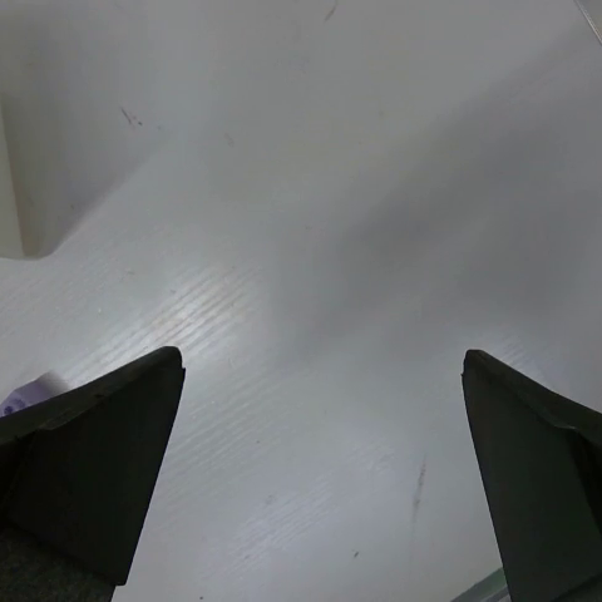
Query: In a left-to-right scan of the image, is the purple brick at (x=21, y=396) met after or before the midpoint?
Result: before
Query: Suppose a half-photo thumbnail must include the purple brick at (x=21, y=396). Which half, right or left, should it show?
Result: left
